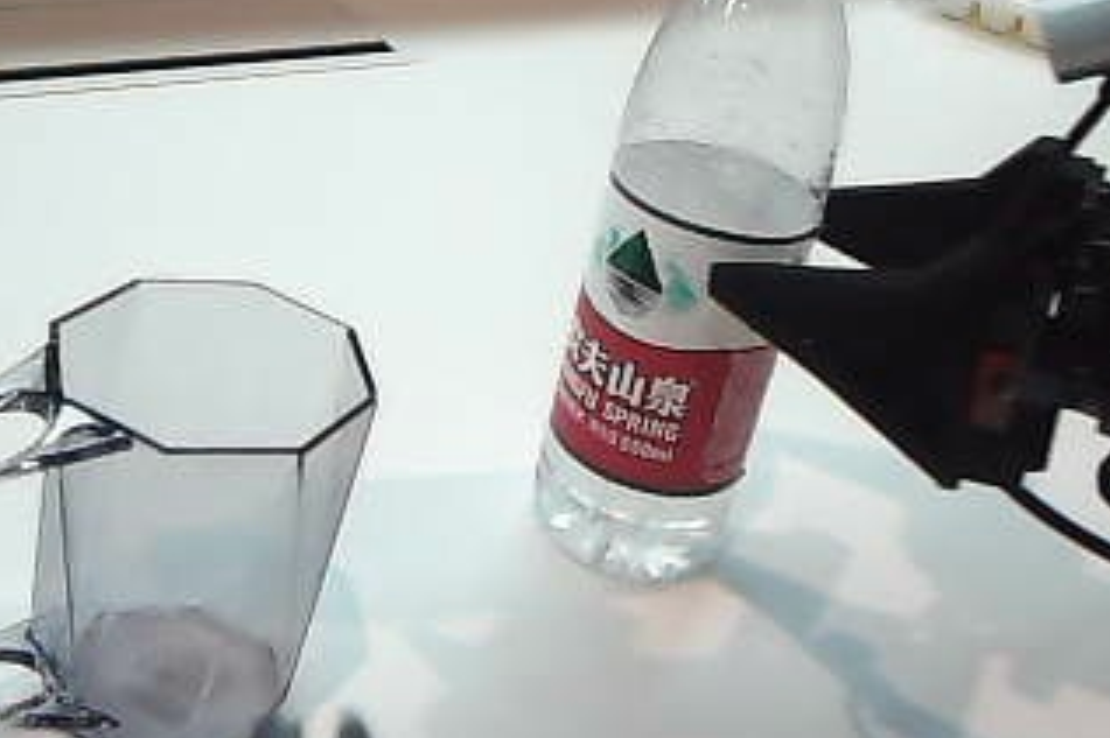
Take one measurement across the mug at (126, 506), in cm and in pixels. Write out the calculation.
True size ≈ 11.6 cm
Opposite edges: (55, 727), (199, 281)
Size in the image = √((199 - 55)² + (727 - 281)²) = 469 px
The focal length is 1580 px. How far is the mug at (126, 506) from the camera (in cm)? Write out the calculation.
Distance from the camera = focal length · true size / size in the image = 1580 · 11.6 / 469 = 39.1 cm
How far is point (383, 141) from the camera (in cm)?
78.5
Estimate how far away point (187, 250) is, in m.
0.649
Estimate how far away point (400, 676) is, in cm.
44.9
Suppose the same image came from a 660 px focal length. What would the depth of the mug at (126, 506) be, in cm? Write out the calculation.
Distance from the camera = focal length · true size / size in the image = 660 · 11.6 / 469 = 16.3 cm
